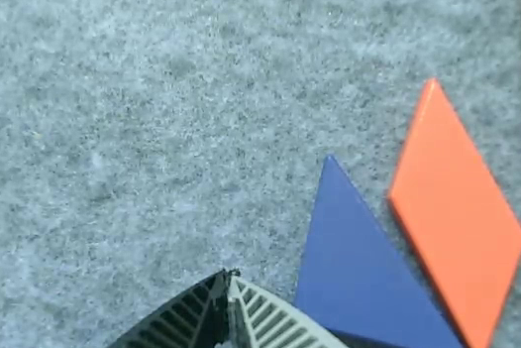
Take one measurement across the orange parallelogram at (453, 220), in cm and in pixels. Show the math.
Real span ≈ 2.5 cm
Endpoints: (412, 243), (503, 194)
Span in pixels = sqrt((503 - 412)^2 + (243 - 194)^2) = 103 px
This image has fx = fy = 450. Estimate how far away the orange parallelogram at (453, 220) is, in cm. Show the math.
Distance from the camera = focal length * real span / span in pixels = 450 * 2.5 / 103 = 10.9 cm
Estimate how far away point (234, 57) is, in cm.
13.5
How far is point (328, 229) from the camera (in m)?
0.119
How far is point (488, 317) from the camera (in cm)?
11.3
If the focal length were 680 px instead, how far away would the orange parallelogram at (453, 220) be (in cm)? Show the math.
Distance from the camera = focal length * real span / span in pixels = 680 * 2.5 / 103 = 16.5 cm
